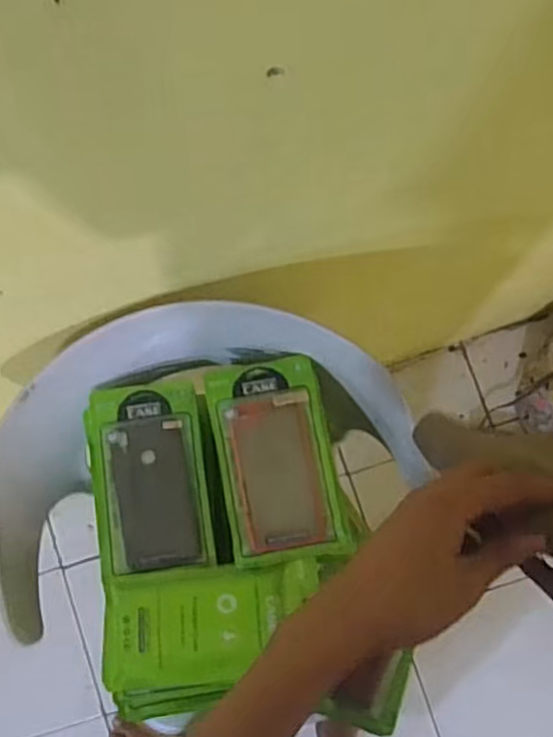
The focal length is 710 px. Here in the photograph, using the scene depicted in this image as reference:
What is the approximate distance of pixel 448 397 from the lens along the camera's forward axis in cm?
138.1

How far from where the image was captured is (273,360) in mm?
759

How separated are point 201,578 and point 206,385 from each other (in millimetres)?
198

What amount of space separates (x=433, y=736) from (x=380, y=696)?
56.1cm

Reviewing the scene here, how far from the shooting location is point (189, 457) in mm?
739

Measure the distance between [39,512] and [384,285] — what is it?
1.931 ft

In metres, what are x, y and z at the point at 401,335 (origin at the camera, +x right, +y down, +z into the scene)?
(0.203, -0.045, 1.178)

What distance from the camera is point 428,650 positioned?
1.245 metres

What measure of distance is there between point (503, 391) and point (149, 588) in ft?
3.049

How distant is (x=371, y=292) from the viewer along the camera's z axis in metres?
1.084

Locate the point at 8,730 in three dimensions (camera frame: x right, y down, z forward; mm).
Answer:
(-516, 699, 1285)

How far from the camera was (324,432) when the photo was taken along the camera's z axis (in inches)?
28.26

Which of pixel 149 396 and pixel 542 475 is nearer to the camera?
pixel 542 475

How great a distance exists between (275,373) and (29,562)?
340 millimetres

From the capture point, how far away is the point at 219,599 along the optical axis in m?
0.661

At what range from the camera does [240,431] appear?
0.717 m

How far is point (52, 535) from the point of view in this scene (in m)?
1.356

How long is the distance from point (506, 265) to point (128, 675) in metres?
0.730

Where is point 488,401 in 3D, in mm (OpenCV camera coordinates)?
(416, 73, 1401)
